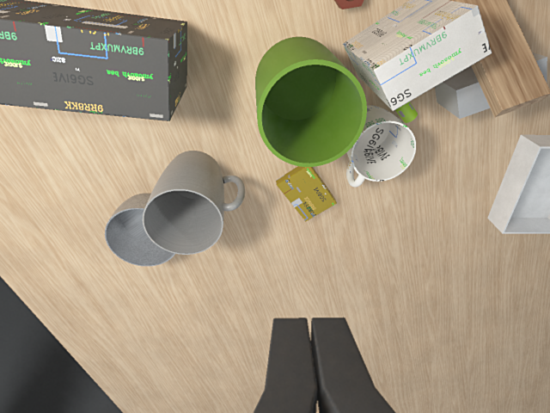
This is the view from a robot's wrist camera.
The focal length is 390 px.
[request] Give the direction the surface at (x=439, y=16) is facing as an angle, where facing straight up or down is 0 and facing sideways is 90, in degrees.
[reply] 90
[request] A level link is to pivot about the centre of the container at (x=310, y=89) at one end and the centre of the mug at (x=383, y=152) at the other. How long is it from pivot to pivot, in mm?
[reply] 121
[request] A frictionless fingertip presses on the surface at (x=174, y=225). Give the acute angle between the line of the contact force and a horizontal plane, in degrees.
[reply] 2
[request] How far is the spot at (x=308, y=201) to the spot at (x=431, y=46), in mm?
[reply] 287
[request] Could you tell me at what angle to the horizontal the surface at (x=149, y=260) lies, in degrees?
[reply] 88
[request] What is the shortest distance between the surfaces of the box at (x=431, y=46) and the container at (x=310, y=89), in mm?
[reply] 16
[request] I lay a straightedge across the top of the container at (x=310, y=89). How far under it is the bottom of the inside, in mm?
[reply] 136
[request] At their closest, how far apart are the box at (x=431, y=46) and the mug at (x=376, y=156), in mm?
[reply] 35
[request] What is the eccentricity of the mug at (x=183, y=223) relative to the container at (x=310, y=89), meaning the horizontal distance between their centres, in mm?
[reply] 198
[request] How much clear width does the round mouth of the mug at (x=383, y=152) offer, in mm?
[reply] 77
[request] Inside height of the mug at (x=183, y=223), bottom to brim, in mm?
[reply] 121
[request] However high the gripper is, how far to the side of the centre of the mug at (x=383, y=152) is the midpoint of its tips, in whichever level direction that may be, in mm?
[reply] 188
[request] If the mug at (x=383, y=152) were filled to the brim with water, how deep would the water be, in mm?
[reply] 79
